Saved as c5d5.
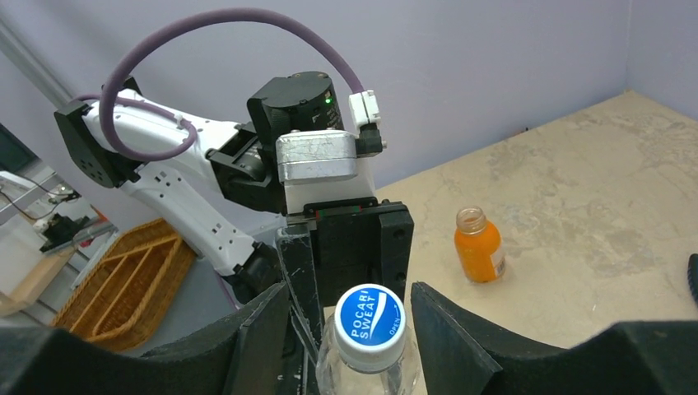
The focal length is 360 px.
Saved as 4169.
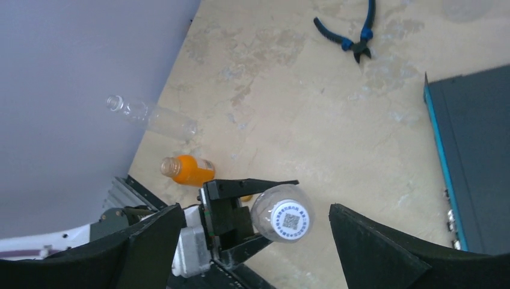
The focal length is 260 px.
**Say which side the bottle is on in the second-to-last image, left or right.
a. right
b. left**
a

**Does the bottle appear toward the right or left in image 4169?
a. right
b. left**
b

